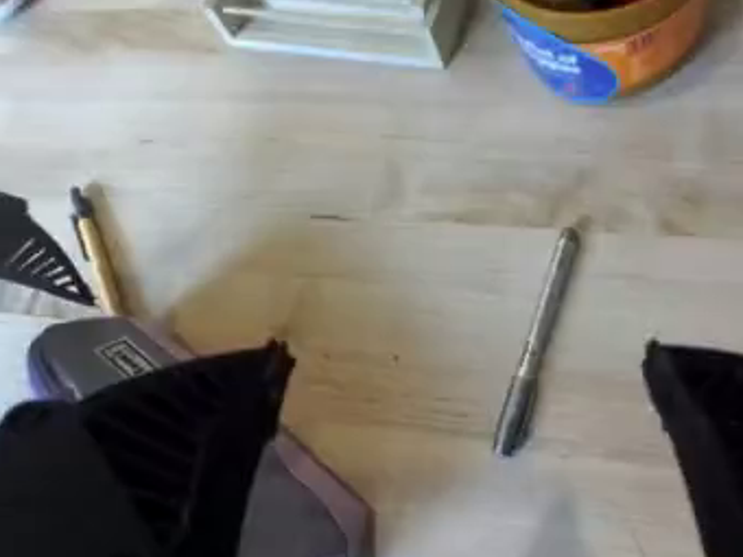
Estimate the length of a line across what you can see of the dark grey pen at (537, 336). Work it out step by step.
Physical size ≈ 14.1 cm
Edges: (505, 454), (568, 227)
Size in pixels = √((568 − 505)² + (454 − 227)²) = 236 px
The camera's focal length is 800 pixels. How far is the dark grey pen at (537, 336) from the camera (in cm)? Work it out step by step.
Depth = focal length × physical size ÷ size in pixels = 800 × 14.1 ÷ 236 = 47.8 cm
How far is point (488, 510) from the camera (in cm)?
43.8
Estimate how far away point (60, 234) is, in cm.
58.9
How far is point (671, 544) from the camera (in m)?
0.409
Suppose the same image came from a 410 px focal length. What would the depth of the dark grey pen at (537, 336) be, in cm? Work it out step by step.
Depth = focal length × physical size ÷ size in pixels = 410 × 14.1 ÷ 236 = 24.5 cm
